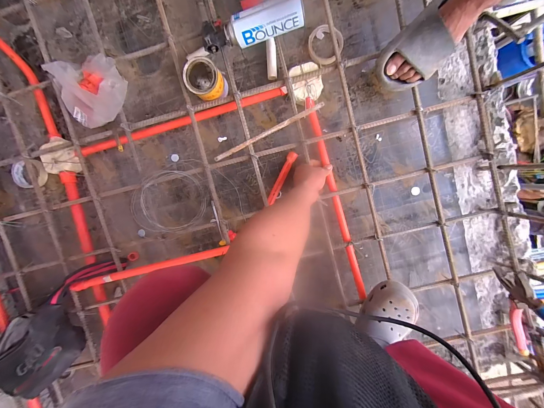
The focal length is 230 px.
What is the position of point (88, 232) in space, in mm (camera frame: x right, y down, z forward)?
(-563, 87, 702)

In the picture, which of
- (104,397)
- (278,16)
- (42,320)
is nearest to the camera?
(104,397)

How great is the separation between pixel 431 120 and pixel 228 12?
0.64 metres

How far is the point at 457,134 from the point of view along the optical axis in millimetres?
650

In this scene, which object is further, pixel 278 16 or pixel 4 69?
pixel 4 69

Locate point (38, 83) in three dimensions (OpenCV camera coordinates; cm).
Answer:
(-65.3, -33.6, 64.1)

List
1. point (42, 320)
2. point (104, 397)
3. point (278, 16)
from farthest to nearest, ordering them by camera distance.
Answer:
1. point (42, 320)
2. point (278, 16)
3. point (104, 397)

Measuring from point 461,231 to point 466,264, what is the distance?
0.10 metres

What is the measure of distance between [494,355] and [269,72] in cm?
112.2

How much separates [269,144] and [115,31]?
546mm

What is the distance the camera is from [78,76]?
0.61m

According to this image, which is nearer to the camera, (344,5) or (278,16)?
(278,16)

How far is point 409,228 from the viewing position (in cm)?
67.9

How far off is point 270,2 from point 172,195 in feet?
1.79

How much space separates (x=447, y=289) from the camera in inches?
27.97

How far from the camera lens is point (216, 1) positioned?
0.64 metres

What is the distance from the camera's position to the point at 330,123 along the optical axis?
0.66 metres

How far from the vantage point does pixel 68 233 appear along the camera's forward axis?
724mm

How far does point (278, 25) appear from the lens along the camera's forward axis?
0.52 metres

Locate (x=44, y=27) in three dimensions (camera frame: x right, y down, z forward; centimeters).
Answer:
(-63.7, -49.5, 64.2)

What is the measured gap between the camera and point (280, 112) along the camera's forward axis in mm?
654

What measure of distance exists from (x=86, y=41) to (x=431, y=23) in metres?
0.90

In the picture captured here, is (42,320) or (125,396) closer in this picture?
(125,396)
